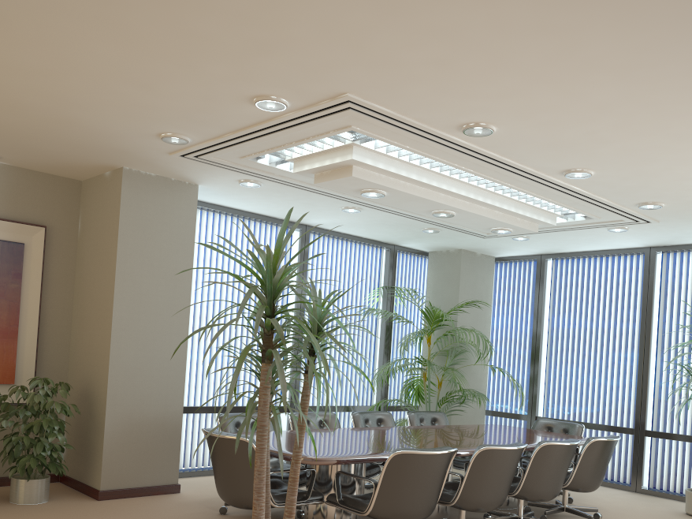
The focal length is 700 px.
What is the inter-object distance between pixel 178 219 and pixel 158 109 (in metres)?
2.09

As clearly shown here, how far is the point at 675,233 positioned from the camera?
782 centimetres

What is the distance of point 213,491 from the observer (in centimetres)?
674

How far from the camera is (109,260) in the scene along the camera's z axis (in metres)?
6.44

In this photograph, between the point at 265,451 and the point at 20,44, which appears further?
the point at 20,44

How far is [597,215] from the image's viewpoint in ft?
23.7

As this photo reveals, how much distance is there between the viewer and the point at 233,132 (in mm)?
5247

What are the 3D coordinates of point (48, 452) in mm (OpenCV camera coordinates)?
(-2577, 1659, 5825)

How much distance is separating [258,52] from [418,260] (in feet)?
22.2

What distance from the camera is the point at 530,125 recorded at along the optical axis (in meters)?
4.71

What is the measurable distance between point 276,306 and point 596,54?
6.88 ft

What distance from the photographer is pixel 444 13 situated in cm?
332

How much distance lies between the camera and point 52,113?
509cm

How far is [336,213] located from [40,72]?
404 centimetres

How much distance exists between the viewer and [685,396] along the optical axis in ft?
27.0

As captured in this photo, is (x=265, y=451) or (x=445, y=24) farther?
(x=445, y=24)

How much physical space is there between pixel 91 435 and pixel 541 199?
476 cm

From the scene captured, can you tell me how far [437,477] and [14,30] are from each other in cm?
372

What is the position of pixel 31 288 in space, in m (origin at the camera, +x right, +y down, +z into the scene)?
(-3.04, 0.28, 6.68)

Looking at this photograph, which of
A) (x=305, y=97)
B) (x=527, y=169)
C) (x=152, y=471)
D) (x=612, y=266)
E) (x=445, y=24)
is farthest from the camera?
(x=612, y=266)

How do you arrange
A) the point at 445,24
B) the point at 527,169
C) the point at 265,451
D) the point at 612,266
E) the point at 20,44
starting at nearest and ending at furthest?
the point at 265,451
the point at 445,24
the point at 20,44
the point at 527,169
the point at 612,266

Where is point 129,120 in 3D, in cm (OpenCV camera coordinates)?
(-155, -99, 512)

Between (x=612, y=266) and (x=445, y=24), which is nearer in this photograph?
(x=445, y=24)
